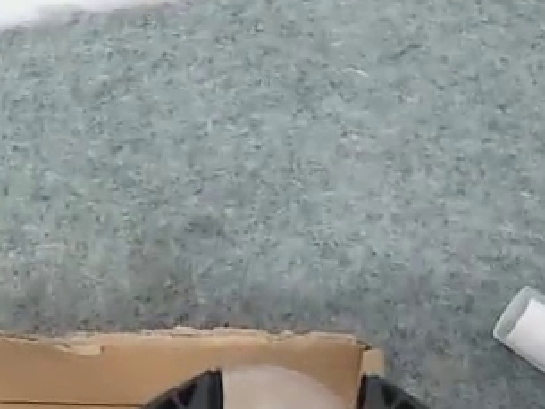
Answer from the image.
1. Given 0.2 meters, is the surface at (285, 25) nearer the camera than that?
no
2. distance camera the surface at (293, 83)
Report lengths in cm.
I'd estimate 33.2 centimeters.
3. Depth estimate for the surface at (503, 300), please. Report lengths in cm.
I'd say 27.9 centimeters.
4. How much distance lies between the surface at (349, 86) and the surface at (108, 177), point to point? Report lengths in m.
0.103 meters or so.
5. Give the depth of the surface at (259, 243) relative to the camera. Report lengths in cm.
Depth: 30.0 centimeters.
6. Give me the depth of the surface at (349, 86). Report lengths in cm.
Roughly 32.6 centimeters from the viewpoint.
